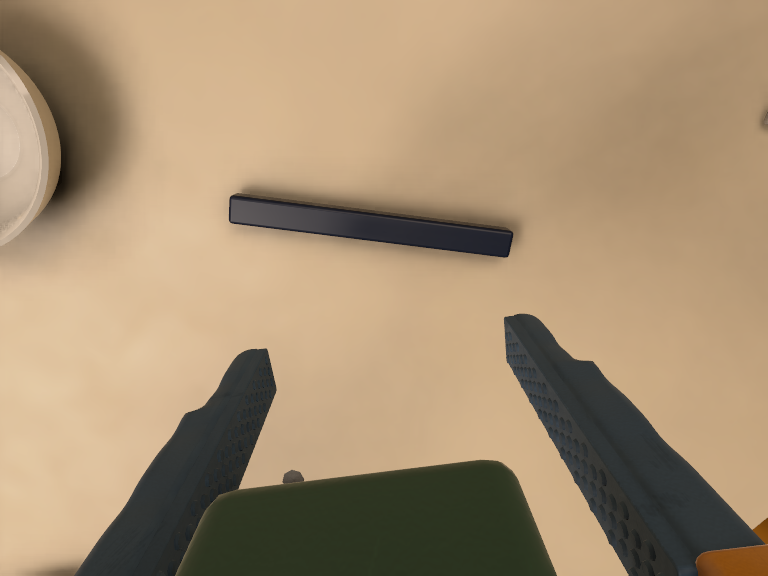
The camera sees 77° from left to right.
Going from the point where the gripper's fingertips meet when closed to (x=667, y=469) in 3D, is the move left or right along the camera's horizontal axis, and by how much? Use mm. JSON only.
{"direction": "right", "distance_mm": 49}

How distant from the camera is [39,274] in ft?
0.83

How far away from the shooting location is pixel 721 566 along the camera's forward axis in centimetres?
6.6

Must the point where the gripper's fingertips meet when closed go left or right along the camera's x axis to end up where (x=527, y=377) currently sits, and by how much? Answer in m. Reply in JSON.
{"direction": "right", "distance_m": 0.041}

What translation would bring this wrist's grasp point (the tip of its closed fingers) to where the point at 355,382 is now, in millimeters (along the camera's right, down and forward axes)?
(-18, 31, 108)

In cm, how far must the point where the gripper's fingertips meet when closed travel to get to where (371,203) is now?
10.1

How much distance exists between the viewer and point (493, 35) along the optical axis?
220mm

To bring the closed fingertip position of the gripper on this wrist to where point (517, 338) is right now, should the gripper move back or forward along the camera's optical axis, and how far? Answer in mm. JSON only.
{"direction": "back", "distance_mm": 20}

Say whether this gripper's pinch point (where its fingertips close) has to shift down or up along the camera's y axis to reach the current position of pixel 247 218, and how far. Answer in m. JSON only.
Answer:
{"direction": "up", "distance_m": 0.057}

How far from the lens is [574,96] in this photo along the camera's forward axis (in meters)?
0.23

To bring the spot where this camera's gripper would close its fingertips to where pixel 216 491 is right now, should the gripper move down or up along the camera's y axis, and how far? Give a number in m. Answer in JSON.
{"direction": "down", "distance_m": 0.023}

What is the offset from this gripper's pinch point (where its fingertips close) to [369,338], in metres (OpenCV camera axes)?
(-0.009, 0.005, 0.099)

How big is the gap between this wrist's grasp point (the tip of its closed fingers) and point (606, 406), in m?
0.08

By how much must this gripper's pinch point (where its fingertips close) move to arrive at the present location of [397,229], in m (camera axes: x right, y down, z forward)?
(0.005, -0.052, 0.068)

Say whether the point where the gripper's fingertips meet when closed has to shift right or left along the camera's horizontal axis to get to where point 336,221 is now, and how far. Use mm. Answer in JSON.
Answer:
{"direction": "left", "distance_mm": 24}

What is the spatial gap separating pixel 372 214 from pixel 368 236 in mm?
11

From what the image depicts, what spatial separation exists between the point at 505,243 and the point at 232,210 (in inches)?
5.28

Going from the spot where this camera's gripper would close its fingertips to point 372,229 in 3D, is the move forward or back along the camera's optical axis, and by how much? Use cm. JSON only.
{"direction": "forward", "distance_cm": 6.8}

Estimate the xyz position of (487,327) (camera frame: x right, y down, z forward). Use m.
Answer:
(0.057, 0.022, 0.265)

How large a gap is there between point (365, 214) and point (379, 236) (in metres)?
0.01
